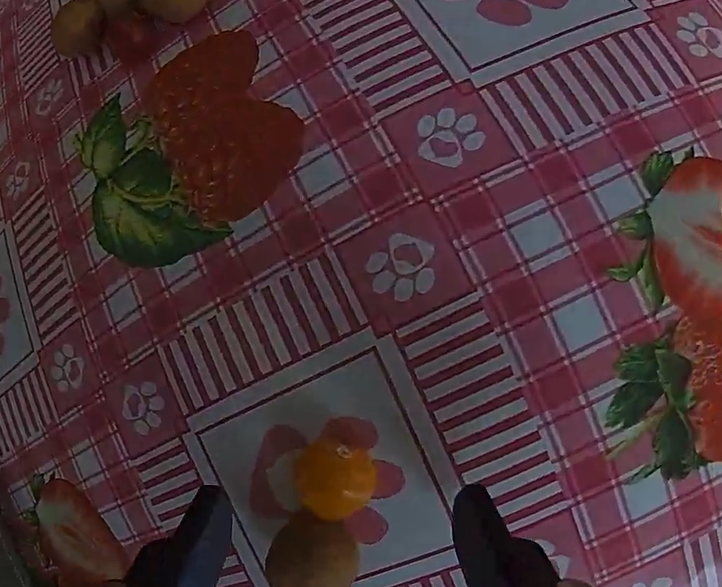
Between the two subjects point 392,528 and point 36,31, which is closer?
point 392,528

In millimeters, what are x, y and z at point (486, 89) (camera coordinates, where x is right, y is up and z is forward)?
(37, 61, 134)

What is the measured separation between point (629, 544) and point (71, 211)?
0.732 ft

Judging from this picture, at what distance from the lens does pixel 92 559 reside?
6.12 inches

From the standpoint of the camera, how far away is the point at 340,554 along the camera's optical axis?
0.381 ft

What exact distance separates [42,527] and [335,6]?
0.771 ft

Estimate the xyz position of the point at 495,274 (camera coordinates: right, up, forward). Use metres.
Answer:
(0.036, 0.006, 0.129)

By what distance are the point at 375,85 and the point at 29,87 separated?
173 millimetres

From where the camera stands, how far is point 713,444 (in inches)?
4.29

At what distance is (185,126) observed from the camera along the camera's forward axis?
0.157 metres

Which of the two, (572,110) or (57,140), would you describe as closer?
(572,110)

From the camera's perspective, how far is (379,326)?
0.445 ft

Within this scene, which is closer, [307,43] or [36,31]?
[307,43]

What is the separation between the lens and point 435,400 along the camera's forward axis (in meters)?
0.130

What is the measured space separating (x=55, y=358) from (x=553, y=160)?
7.31 inches

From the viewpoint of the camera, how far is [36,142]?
179 mm

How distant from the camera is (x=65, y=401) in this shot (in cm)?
16.2
